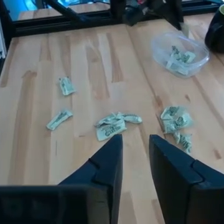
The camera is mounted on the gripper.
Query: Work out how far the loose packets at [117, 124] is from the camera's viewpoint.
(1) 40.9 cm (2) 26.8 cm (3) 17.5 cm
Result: (1)
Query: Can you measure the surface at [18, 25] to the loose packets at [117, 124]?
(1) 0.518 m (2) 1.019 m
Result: (1)
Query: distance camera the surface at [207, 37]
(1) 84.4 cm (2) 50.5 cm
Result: (2)
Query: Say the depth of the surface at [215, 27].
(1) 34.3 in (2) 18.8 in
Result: (2)
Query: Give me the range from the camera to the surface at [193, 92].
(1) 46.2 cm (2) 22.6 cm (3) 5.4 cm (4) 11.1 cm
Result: (1)
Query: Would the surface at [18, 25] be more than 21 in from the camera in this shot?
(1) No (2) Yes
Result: (2)
